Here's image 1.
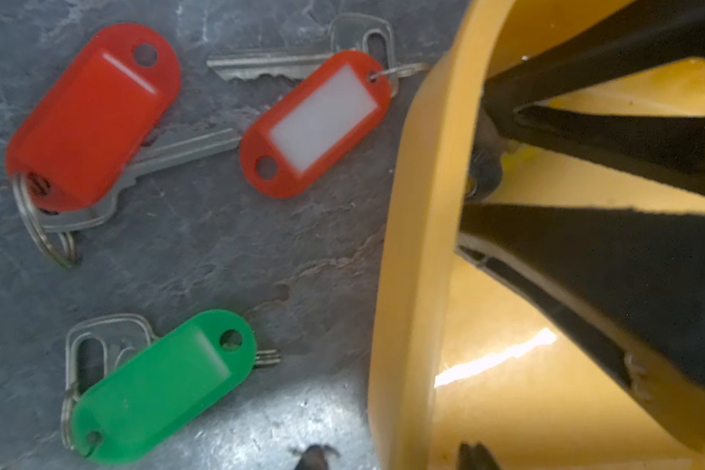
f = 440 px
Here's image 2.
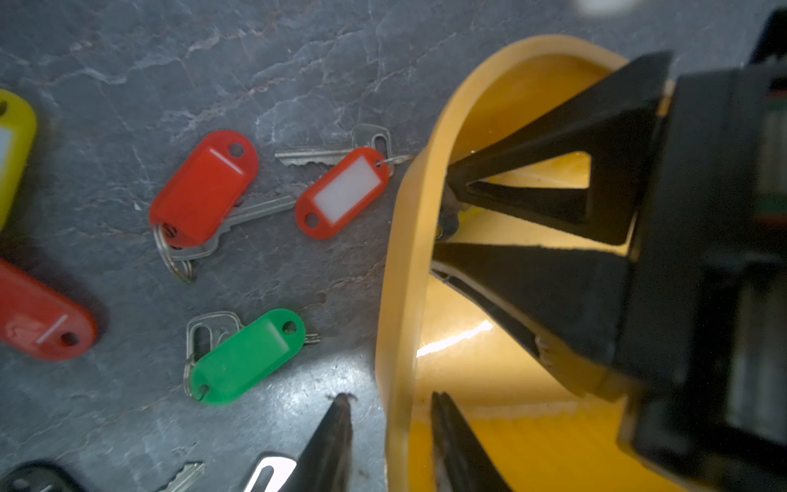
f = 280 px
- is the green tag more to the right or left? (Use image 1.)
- left
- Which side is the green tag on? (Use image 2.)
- left
